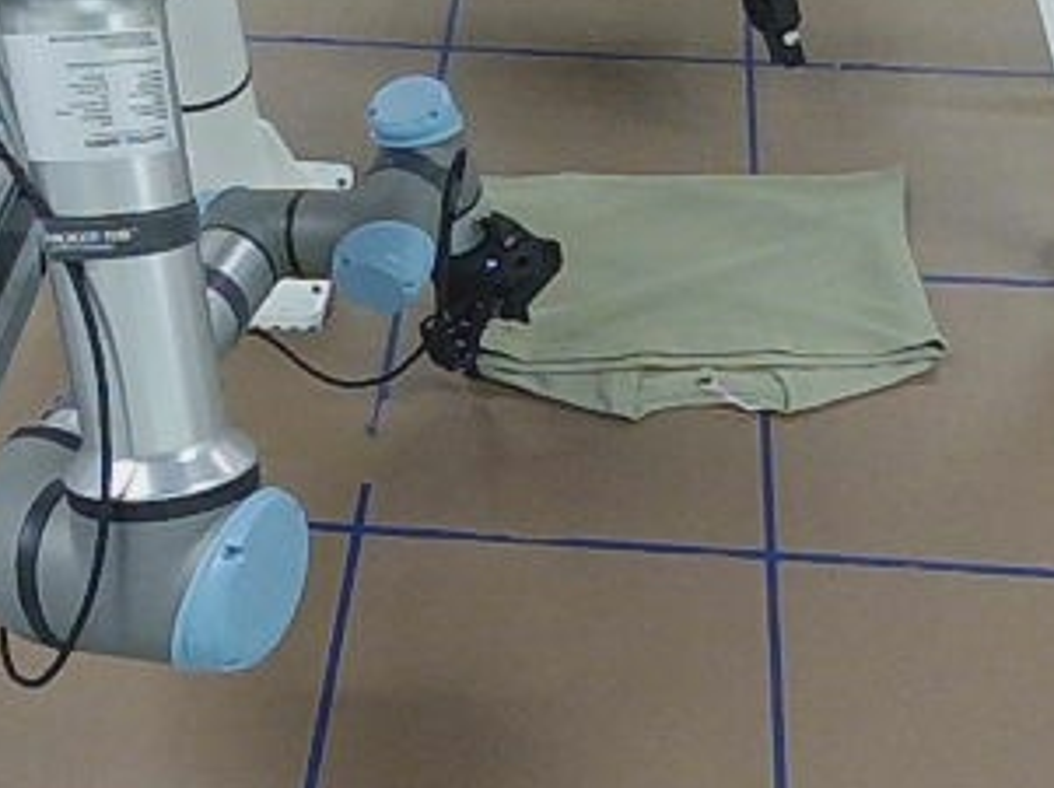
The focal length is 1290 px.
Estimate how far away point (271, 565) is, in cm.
79.0
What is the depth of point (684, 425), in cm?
132.9
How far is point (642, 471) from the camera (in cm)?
129.3
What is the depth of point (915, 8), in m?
1.781
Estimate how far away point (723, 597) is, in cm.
121.1
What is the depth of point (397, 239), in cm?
103.2
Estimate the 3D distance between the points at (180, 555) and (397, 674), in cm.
42.6
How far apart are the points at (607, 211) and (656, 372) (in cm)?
25.5
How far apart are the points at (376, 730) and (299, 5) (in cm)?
113.3
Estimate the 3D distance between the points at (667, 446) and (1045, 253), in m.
0.540
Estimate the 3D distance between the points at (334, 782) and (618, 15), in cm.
118.7
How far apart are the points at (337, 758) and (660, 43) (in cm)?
110.7
